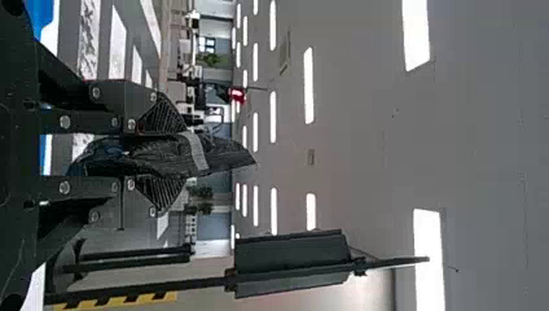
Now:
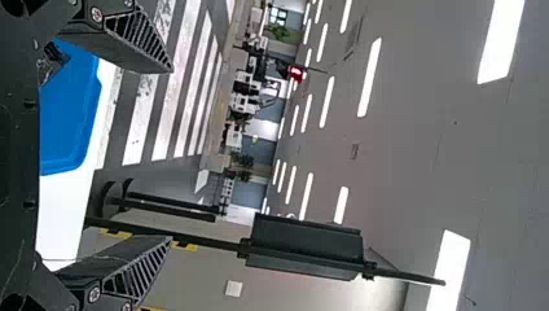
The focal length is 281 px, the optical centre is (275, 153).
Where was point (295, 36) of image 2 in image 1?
[228, 61]
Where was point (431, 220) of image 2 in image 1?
[399, 204]
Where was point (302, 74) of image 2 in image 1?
[243, 95]
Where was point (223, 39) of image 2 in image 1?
[156, 73]
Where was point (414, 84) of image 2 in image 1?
[352, 83]
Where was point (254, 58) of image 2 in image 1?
[192, 88]
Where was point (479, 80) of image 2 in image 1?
[407, 68]
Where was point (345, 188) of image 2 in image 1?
[310, 195]
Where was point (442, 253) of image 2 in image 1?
[416, 232]
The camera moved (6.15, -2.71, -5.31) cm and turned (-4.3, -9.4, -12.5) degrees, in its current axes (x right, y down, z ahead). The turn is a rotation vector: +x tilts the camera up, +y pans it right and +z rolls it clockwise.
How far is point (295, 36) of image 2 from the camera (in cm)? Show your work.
In image 1: (228, 61)
Lens distortion: small
Without the rotation = (228, 61) rotated by (4.3, 9.4, 12.5) degrees = (297, 35)
Shift in x = 297 − 295 = 2 px, too small to triangulate
Estimated depth ≈ 850.8 cm
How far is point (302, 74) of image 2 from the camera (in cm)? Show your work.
In image 1: (243, 95)
Lens distortion: small
Without the rotation = (243, 95) rotated by (4.3, 9.4, 12.5) degrees = (305, 72)
Shift in x = 305 − 302 = 3 px, too small to triangulate
Estimated depth ≈ 814.3 cm
